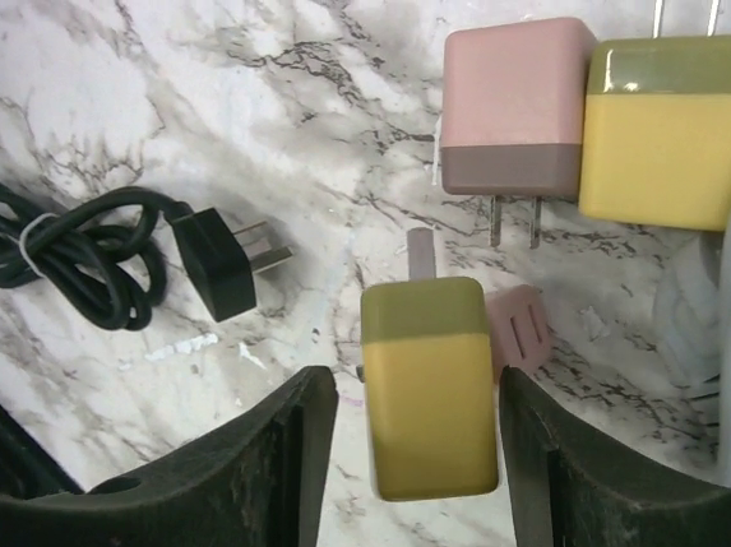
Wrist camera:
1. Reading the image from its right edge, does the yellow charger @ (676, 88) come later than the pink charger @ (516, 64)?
no
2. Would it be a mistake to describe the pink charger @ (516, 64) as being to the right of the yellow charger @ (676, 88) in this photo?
yes
